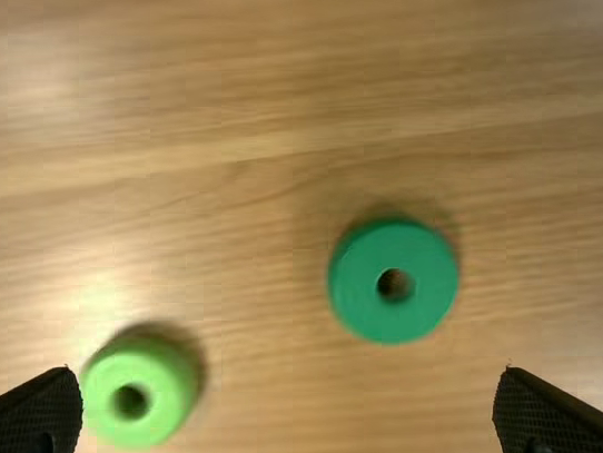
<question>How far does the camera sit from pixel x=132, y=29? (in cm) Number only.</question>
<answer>18.6</answer>
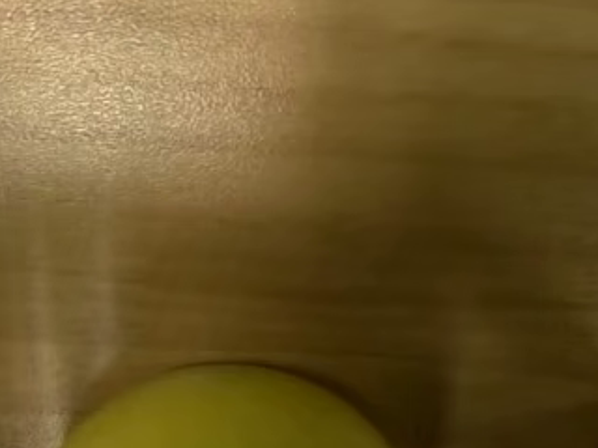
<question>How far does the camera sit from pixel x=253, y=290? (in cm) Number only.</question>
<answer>9.0</answer>
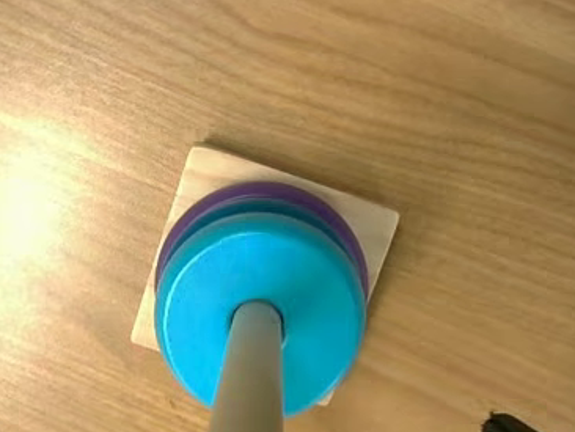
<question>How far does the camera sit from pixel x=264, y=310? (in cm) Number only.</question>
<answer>17.1</answer>
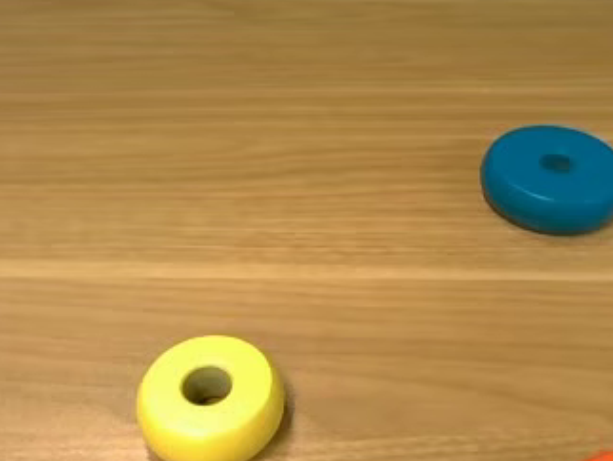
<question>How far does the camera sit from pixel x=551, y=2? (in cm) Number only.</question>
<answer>52.3</answer>
